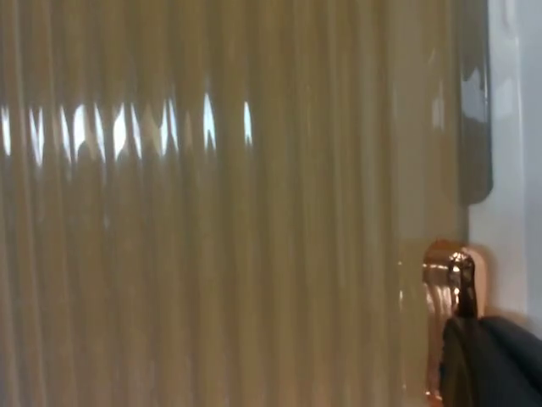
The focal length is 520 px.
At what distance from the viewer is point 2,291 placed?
0.437 feet

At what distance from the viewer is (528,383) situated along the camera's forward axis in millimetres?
89

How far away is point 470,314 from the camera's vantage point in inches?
4.67

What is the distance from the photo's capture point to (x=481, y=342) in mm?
103

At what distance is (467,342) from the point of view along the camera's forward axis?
10.4 centimetres

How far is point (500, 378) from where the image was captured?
0.294ft

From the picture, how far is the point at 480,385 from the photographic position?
88 millimetres
